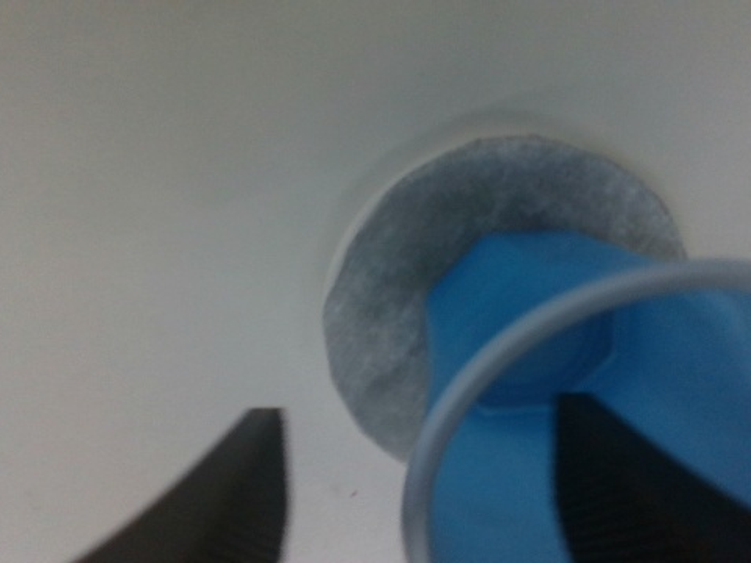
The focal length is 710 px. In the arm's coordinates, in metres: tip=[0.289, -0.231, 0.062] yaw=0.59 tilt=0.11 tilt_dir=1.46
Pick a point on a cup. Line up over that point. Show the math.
Cup: at (671, 393)
Where the gripper would land: (396, 349)
Gap right in the picture ≈ 0.068 m
Gap up in the picture ≈ -0.018 m
Picture right, in the arm's axes = (cos(yaw), sin(yaw)) = (cos(0.59), sin(0.59)) = (0.831, 0.556)
Picture up, in the arm's axes = (-sin(yaw), cos(yaw)) = (-0.556, 0.831)
Move = gap right * picture right + gap up * picture up = 0.068 * (0.831, 0.556) + (-0.018) * (-0.556, 0.831) = (0.067, 0.023) m
Goal = tip + move = (0.289, -0.231) + (0.067, 0.023) = (0.356, -0.208) m
Length of the move = sqrt(0.067^2 + 0.023^2) = 0.071 m
Lined up before the move (within 0.02 m)? 0.071 >= 0.02, so no
